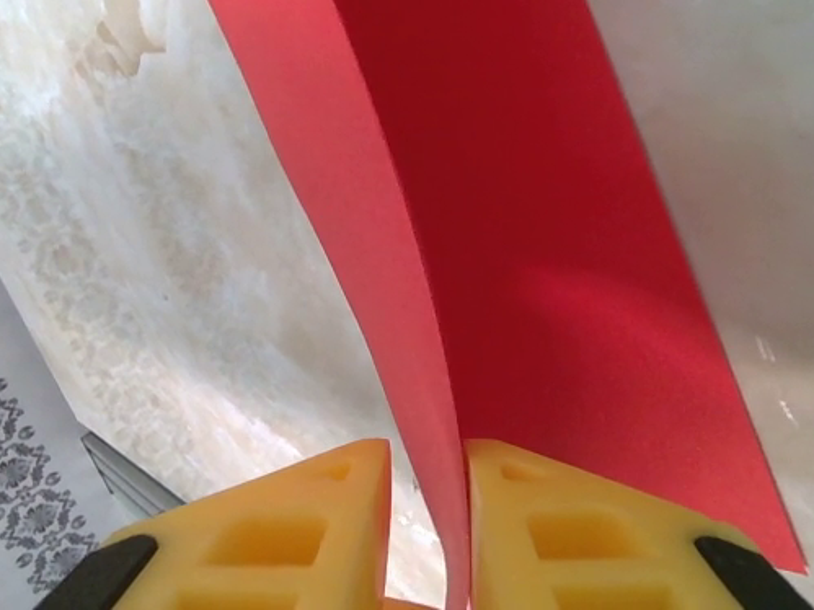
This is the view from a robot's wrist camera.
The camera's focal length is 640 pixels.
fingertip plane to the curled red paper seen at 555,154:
1.3 inches
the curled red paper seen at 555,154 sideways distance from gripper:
0.8 inches right
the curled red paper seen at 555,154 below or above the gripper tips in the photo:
above
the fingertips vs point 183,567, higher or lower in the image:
higher
